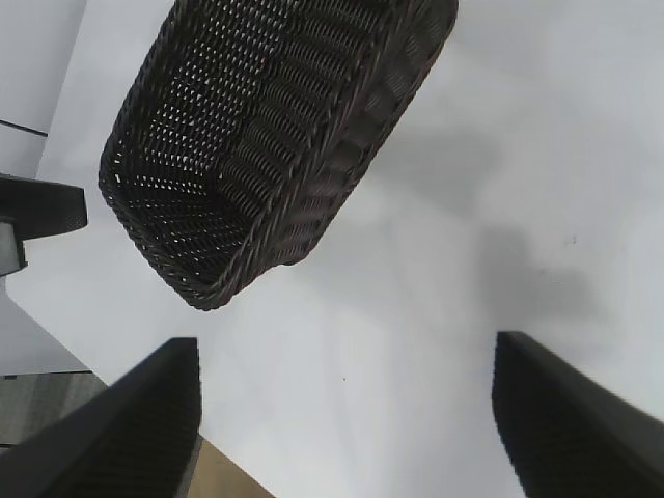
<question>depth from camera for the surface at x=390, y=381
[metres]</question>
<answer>0.357 metres</answer>
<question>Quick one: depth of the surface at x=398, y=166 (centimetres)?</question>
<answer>38.9 centimetres</answer>
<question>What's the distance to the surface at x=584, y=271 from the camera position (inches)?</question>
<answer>11.9 inches</answer>
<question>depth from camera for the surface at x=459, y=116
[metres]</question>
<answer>0.370 metres</answer>
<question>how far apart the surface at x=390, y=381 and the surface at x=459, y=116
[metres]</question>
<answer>0.187 metres</answer>
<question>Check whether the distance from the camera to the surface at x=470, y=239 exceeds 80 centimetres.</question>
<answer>no</answer>
